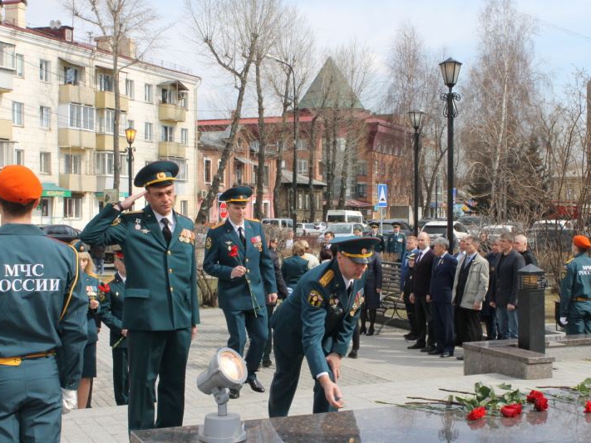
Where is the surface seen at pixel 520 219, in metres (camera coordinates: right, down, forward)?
(6.06, -0.04, 18.56)

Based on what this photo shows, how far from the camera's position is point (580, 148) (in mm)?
15926

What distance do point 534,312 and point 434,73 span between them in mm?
41641

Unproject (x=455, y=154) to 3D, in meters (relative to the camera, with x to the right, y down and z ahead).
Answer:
(11.61, -4.87, 49.93)

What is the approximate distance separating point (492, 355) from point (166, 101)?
49.8 m

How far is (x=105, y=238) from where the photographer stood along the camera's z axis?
5.11 meters

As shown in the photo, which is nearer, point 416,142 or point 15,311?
point 15,311

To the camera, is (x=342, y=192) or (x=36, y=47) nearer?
(x=36, y=47)

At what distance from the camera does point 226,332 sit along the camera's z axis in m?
12.5

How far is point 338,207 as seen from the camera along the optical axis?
190ft

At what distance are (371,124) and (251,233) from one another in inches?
2539

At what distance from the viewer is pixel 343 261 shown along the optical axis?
472 centimetres

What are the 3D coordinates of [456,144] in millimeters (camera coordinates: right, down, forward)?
(10698, -5129, 45780)

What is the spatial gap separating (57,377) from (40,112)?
146 feet

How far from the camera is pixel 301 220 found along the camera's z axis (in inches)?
2803

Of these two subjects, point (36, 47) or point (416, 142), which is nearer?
point (416, 142)

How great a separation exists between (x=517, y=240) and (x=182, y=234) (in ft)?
23.9

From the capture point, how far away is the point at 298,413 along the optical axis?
6402 millimetres

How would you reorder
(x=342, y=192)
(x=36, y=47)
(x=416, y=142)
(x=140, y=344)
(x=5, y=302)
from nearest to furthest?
(x=5, y=302), (x=140, y=344), (x=416, y=142), (x=36, y=47), (x=342, y=192)

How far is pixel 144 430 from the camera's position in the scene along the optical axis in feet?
14.4

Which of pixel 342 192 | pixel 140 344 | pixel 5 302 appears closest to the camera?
pixel 5 302

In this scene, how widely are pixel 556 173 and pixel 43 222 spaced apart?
3573cm

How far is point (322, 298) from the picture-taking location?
4757mm
